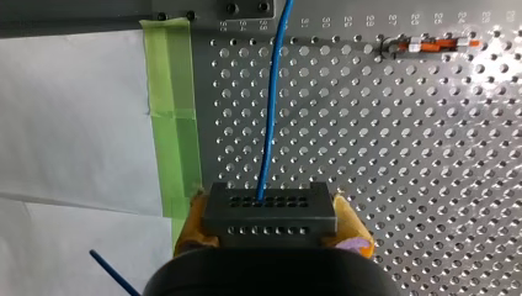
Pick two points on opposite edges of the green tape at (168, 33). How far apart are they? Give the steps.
Actual span ≈ 4.8 cm
Edges: (155, 132), (196, 127)
Span in the image = √((196 − 155)² + (132 − 127)²) = 41 px
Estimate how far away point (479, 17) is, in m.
0.33
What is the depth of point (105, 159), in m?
0.43
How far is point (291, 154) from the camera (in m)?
0.39
